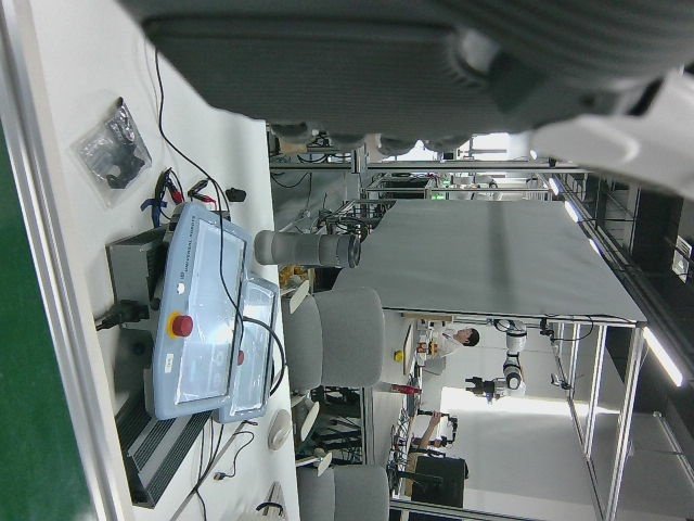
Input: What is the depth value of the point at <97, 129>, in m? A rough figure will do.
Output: 0.64m.
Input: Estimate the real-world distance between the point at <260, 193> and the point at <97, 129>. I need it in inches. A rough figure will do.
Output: 20in.
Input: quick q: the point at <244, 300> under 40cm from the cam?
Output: No.
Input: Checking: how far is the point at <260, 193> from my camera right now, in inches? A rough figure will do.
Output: 44in.
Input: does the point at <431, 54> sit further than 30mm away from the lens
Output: Yes.
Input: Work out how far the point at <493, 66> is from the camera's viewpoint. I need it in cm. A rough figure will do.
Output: 8cm.
